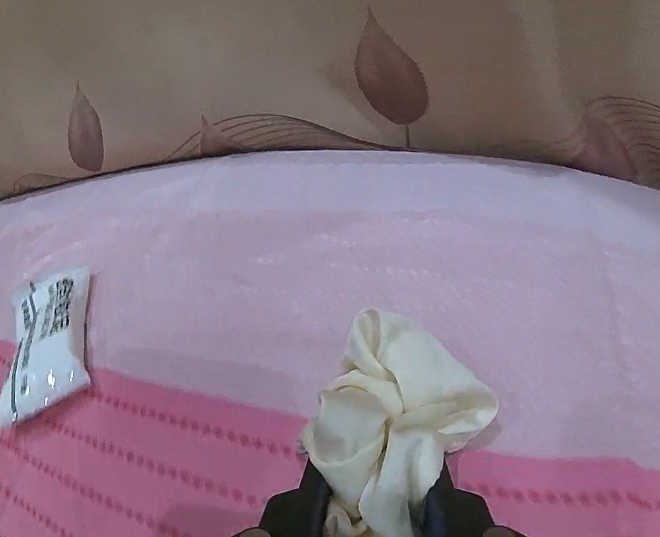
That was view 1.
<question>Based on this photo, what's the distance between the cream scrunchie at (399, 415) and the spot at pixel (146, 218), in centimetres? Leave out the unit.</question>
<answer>24.1</answer>
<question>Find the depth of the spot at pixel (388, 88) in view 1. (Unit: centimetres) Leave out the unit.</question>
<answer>26.1</answer>
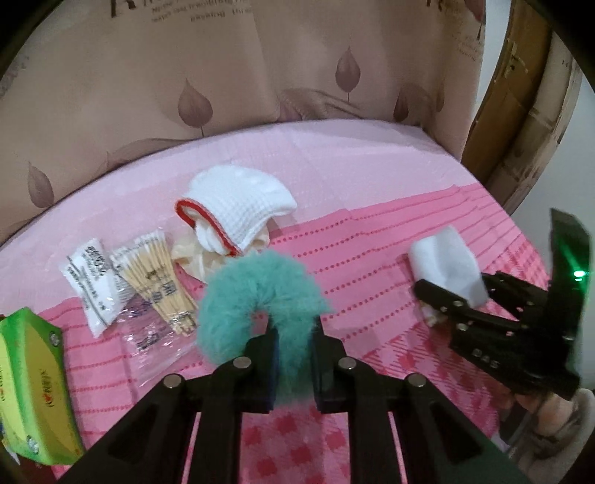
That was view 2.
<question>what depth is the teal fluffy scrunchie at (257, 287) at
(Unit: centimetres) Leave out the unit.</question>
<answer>12.1</answer>
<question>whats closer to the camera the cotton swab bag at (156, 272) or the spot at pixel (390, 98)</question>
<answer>cotton swab bag at (156, 272)</answer>
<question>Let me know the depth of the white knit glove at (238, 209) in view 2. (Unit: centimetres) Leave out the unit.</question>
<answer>16.1</answer>
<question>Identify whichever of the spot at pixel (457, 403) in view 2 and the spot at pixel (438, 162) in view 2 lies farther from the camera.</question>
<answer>spot at pixel (438, 162) in view 2</answer>
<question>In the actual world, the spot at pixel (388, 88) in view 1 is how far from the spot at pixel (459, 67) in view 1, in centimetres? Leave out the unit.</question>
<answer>5.0</answer>
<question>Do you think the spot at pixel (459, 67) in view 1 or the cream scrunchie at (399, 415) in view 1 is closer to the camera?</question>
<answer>cream scrunchie at (399, 415) in view 1</answer>
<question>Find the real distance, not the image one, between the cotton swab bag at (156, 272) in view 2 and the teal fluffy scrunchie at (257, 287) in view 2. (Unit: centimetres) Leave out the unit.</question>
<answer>9.8</answer>
